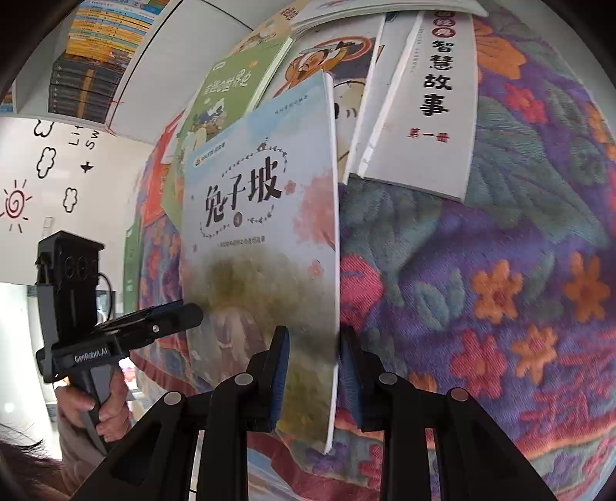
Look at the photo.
I want to know how far the surface at (354, 433) is from the camera. Roughly is fine. Reply in plain English.
Answer: Looking through the camera, the surface at (354, 433) is about 109 mm away.
Compared with the surface at (310, 99), is the surface at (506, 252) farther from the camera?
Answer: No.
Calculate the distance from the surface at (506, 252) to the white book @ (431, 100). Roughly is fine. Reply in plain English.
Answer: Taking depth into account, the surface at (506, 252) and the white book @ (431, 100) are 89 mm apart.
